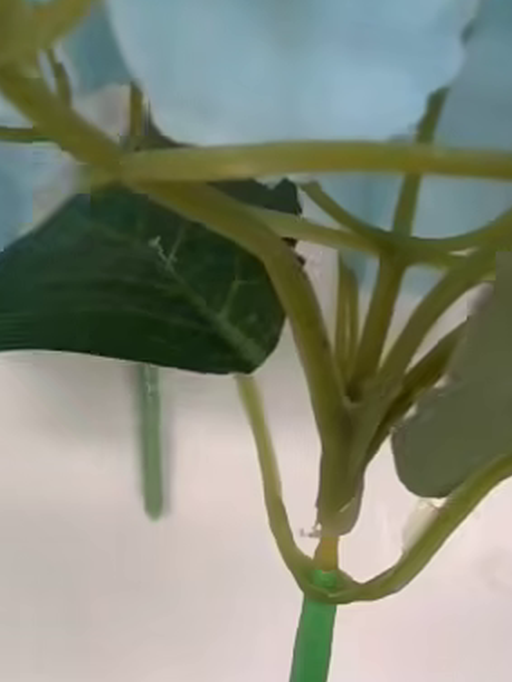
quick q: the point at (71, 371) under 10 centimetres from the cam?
No
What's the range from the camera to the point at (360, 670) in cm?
22.5 centimetres
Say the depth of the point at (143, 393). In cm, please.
20.6 centimetres
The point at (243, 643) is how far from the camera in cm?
23.2 centimetres
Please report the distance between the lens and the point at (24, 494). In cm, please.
22.9 centimetres
